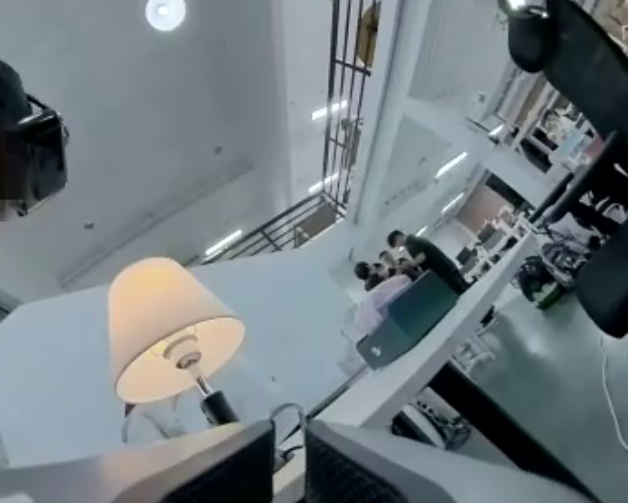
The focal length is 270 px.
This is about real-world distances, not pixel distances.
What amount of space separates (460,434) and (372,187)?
11.024ft

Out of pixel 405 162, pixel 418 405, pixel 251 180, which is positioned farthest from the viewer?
pixel 251 180

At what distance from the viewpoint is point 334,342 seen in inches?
82.22

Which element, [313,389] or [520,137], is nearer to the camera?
[313,389]

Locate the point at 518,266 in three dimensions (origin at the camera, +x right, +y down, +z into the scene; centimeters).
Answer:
(26.0, 1.3, 30.8)

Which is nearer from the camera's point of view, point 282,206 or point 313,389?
point 313,389

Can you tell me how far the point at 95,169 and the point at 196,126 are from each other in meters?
2.055

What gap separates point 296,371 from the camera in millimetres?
1893

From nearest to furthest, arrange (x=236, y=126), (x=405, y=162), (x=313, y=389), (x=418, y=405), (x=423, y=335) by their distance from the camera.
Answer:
(x=423, y=335), (x=418, y=405), (x=313, y=389), (x=405, y=162), (x=236, y=126)

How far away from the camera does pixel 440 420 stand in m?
1.427

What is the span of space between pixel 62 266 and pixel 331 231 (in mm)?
5525

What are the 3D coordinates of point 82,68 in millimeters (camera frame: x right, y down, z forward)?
(-3304, -2847, 2878)

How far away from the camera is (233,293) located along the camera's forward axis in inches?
93.19

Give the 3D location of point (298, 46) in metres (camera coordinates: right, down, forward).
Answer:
(-0.219, -3.773, 4.479)

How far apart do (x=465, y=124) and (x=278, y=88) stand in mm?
3307

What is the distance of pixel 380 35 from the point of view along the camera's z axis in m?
2.401

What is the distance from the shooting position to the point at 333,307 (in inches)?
91.95

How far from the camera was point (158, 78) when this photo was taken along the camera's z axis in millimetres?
3804

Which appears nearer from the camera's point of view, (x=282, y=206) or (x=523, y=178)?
(x=523, y=178)

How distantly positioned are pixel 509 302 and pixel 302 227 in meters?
3.487

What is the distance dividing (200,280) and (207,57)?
4048 millimetres

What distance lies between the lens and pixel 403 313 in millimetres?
448

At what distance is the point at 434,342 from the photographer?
0.944 feet
